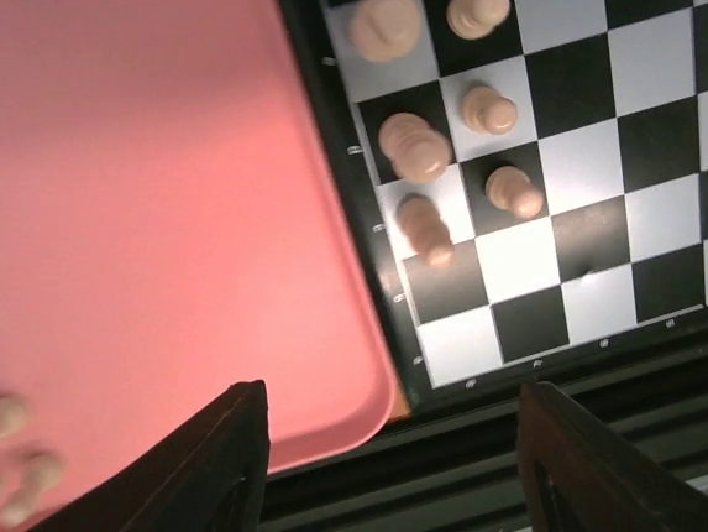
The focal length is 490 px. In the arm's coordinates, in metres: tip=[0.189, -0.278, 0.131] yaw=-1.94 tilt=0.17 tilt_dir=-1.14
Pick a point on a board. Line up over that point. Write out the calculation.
Board: pixel (638, 55)
Spot straight below the gripper: (363, 246)
Error right in the image: about 0.103 m
Error up in the image: about 0.071 m
Image right, in the arm's axes = (cos(yaw), sin(yaw)) = (cos(-1.94), sin(-1.94)) = (-0.361, -0.933)
Image up, in the arm's axes = (-sin(yaw), cos(yaw)) = (0.933, -0.361)
Move = error right * image right + error up * image up = 0.103 * (-0.361, -0.933) + 0.071 * (0.933, -0.361) = (0.029, -0.122) m
Target = tip + move = (0.189, -0.278) + (0.029, -0.122) = (0.218, -0.400) m
Length of the move = sqrt(0.029^2 + (-0.122)^2) = 0.125 m
Lined up to begin with (within 0.02 m)? 0.125 >= 0.02, so no
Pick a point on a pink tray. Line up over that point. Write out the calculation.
Pink tray: pixel (179, 260)
Spot straight below the gripper: (363, 246)
Error right in the image: about -0.075 m
Error up in the image: about -0.008 m
Image right, in the arm's axes = (cos(yaw), sin(yaw)) = (cos(-1.94), sin(-1.94)) = (-0.361, -0.933)
Image up, in the arm's axes = (-sin(yaw), cos(yaw)) = (0.933, -0.361)
Move = error right * image right + error up * image up = -0.075 * (-0.361, -0.933) + (-0.008) * (0.933, -0.361) = (0.020, 0.073) m
Target = tip + move = (0.189, -0.278) + (0.020, 0.073) = (0.209, -0.205) m
Length of the move = sqrt(0.020^2 + 0.073^2) = 0.076 m
Lined up to begin with (within 0.02 m)? 0.076 >= 0.02, so no
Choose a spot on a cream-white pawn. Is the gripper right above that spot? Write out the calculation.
Cream-white pawn: pixel (478, 9)
Spot straight below the gripper: (363, 246)
Error right in the image: about 0.035 m
Error up in the image: about 0.082 m
Image right, in the arm's axes = (cos(yaw), sin(yaw)) = (cos(-1.94), sin(-1.94)) = (-0.361, -0.933)
Image up, in the arm's axes = (-sin(yaw), cos(yaw)) = (0.933, -0.361)
Move = error right * image right + error up * image up = 0.035 * (-0.361, -0.933) + 0.082 * (0.933, -0.361) = (0.064, -0.062) m
Target = tip + move = (0.189, -0.278) + (0.064, -0.062) = (0.253, -0.340) m
Length of the move = sqrt(0.064^2 + (-0.062)^2) = 0.089 m
Lined up (within 0.02 m)? 0.089 >= 0.02, so no
